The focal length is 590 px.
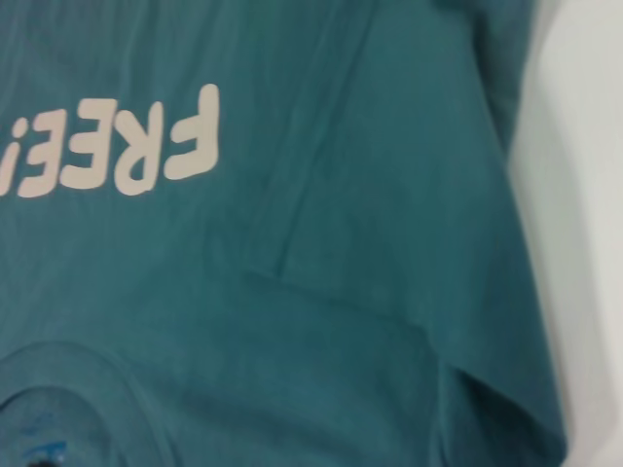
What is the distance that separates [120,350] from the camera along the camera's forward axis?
0.30 metres

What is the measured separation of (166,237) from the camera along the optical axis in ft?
0.99

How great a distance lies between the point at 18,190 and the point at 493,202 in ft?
0.97

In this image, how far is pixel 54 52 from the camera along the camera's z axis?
384 mm

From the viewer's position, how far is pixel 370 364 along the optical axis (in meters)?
0.23

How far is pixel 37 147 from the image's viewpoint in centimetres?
37.2

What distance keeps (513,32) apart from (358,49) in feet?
0.22

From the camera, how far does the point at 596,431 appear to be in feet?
0.68

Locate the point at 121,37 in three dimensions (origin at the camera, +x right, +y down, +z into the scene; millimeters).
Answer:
(-117, -119, 355)

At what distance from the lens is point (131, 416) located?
0.28 metres

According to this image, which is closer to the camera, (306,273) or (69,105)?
(306,273)

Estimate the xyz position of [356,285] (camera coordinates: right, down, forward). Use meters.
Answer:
(0.017, 0.020, 0.245)

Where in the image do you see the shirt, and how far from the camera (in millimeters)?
[370,292], 241 millimeters

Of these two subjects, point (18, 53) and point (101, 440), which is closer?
point (101, 440)

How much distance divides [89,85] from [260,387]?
22.0 centimetres

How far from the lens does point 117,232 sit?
32.0cm

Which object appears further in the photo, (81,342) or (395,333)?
(81,342)

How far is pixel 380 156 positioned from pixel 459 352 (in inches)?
3.47
